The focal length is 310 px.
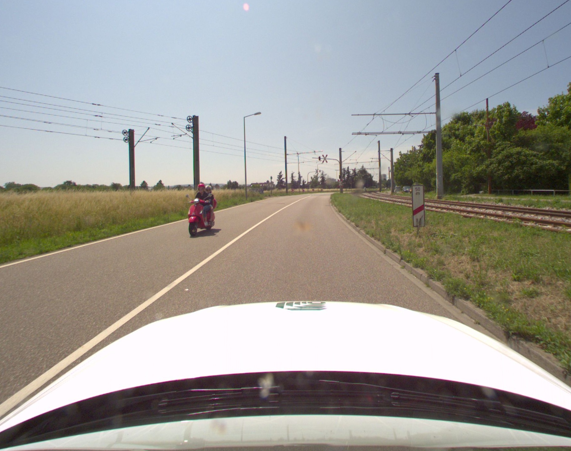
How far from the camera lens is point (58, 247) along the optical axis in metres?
8.14

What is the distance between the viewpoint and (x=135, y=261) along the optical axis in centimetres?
663

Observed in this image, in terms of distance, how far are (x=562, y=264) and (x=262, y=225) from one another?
9.43 meters

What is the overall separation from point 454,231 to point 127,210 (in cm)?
1277

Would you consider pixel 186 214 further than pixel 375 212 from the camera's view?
Yes

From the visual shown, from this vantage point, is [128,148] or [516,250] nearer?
[516,250]

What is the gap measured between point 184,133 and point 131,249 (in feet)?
66.2

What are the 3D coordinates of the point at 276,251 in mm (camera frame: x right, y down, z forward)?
(-209, 569, 7278)

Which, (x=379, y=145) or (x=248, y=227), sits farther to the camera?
(x=379, y=145)

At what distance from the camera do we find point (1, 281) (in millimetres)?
5457

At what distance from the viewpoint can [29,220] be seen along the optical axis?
359 inches

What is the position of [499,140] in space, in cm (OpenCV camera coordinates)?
(2213, -869, 2995)

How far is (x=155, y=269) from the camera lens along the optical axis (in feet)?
19.5

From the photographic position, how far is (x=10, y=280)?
550 cm

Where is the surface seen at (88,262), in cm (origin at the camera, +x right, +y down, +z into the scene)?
(-404, 72, 660)

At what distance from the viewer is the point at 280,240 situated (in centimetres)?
887

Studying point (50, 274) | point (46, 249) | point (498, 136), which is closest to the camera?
point (50, 274)

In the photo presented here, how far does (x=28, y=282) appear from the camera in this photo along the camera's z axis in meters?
5.27

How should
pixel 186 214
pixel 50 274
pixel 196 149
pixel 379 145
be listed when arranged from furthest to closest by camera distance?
1. pixel 379 145
2. pixel 196 149
3. pixel 186 214
4. pixel 50 274

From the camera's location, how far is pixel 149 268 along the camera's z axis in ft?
19.6

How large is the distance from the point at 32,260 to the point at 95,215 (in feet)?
21.1

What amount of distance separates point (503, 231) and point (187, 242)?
7.41m

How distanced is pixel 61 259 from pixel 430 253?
302 inches
